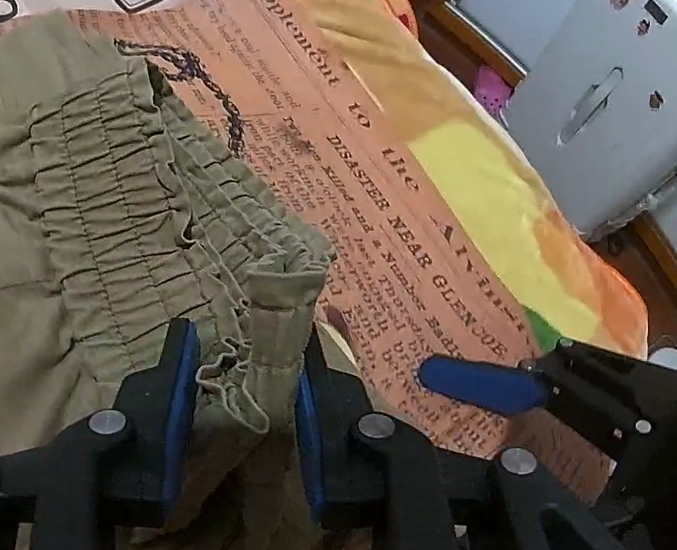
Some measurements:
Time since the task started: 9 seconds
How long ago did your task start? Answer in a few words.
9 seconds ago
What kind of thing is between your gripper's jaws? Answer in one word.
Clothing
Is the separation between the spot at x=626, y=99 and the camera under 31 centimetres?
Nope.
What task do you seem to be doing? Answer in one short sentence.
I seem to be handling a khaki garment, perhaps to fold or move it.
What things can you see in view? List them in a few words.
Khaki garment, newspaper-print cloth, colourful blanket, white cabinet-like object
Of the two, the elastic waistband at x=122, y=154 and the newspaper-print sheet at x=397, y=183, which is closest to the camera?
The elastic waistband.
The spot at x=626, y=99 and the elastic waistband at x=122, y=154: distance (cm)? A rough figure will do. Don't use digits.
Eighty-seven centimetres.
